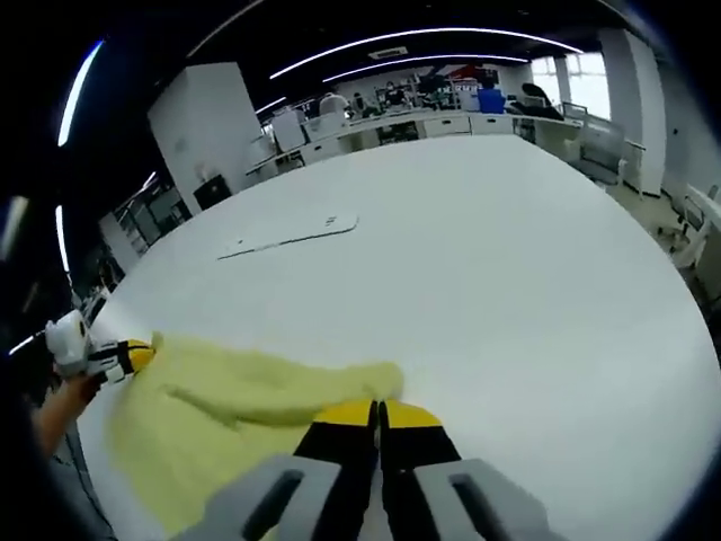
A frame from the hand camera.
depth at the garment at (225,400)	141mm.
depth at point (234,117)	2024mm.
Euclidean the strip at (287,238)–point (392,225)	170mm.
the strip at (287,238) z distance from camera	354mm.
point (201,302) depth from viewpoint	297mm.
